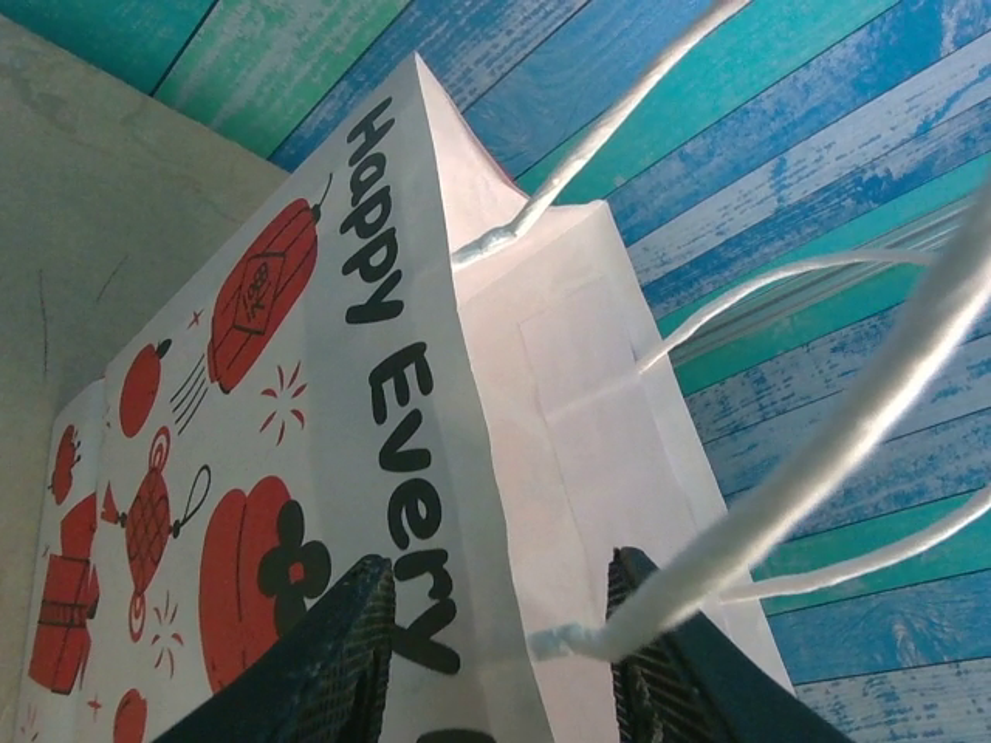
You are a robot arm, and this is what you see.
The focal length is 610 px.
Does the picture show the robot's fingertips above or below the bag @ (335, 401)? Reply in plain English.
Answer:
The robot's fingertips appear below the bag @ (335, 401) in the picture.
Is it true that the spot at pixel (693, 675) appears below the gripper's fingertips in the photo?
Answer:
Yes.
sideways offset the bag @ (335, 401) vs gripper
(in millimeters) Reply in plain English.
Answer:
The lateral offset of the bag from the gripper fingertips is 38 mm to the left.
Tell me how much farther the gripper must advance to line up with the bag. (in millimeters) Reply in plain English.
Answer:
In the gripper's forward direction, the gap from the tips to the bag measures 50 mm.
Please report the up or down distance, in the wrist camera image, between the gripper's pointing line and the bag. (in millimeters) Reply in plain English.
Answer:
According to the wrist camera, the bag sits relative to the claw's center line at 4 mm up.
